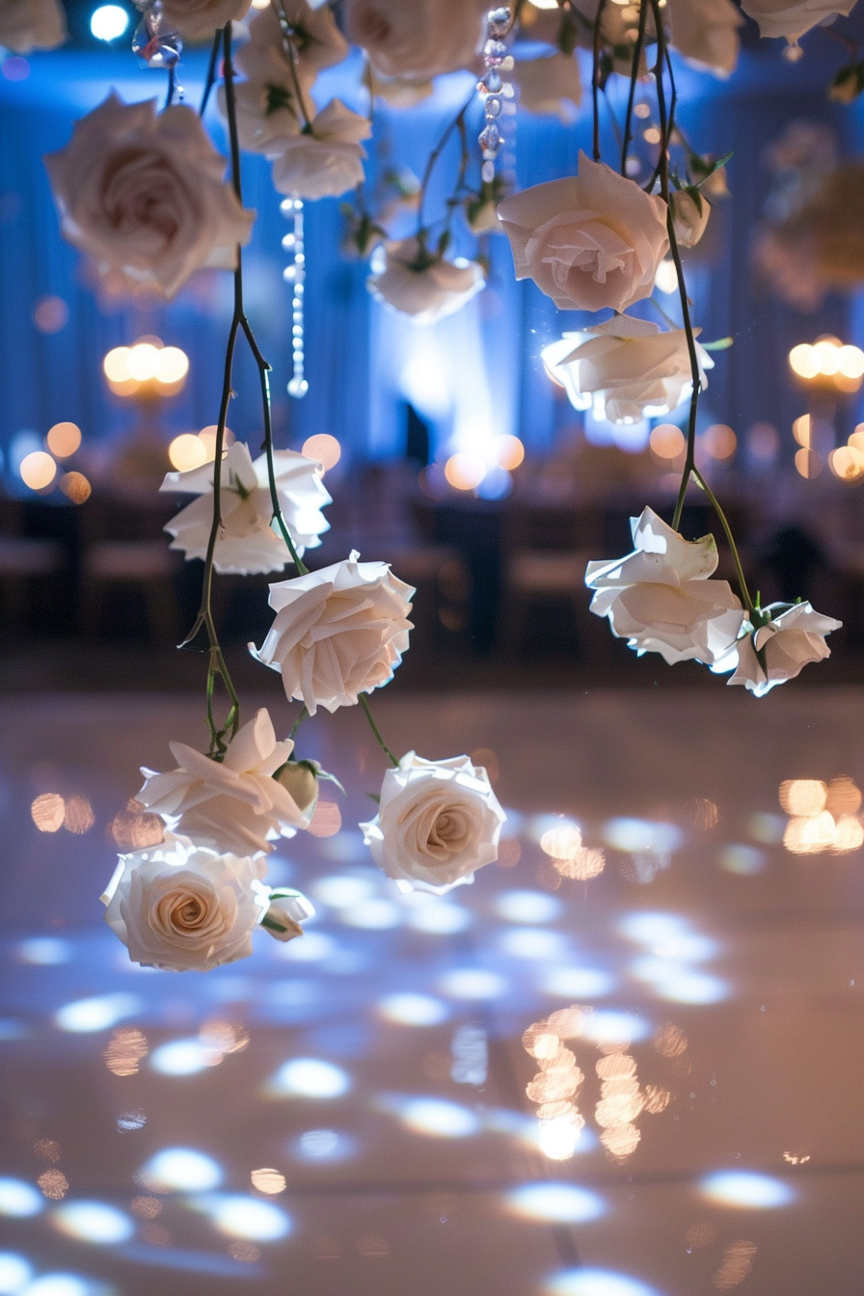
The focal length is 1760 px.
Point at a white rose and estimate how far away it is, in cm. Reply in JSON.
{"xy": [147, 195], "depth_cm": 78.8}
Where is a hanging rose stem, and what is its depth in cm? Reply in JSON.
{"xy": [217, 470], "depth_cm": 92.4}
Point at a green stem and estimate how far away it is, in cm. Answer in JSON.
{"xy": [729, 539], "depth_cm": 91.5}
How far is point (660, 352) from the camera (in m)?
0.92
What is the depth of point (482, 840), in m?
1.00
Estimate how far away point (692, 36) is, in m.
1.07
